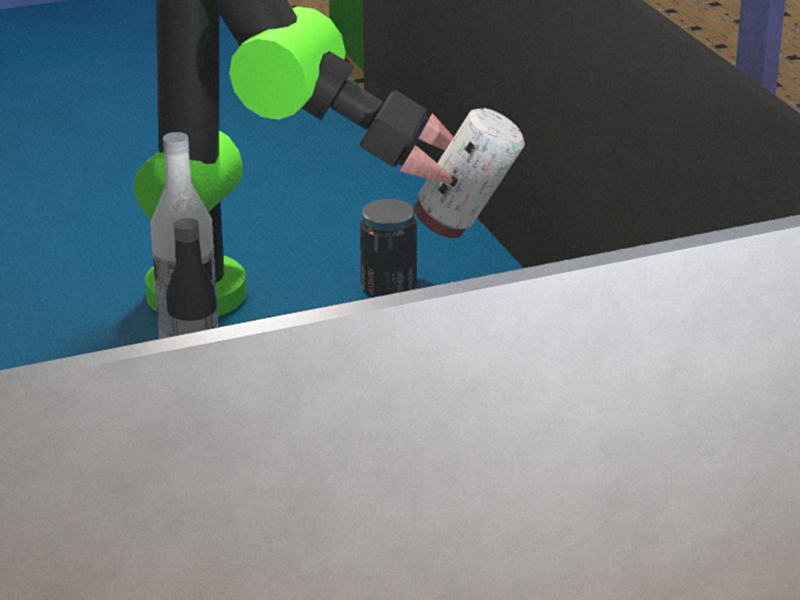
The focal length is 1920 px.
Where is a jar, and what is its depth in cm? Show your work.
Location: (473, 172)
Edges: (432, 230), (504, 117)
Size in the image = √((504 − 432)² + (230 − 117)²) = 134 px
Physical size ≈ 16.3 cm
Distance = focal length × physical size ÷ size in the image = 1920 × 16.3 ÷ 134 = 233.6 cm
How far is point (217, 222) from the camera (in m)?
2.522
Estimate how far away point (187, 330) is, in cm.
232.1
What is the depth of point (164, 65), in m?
2.395
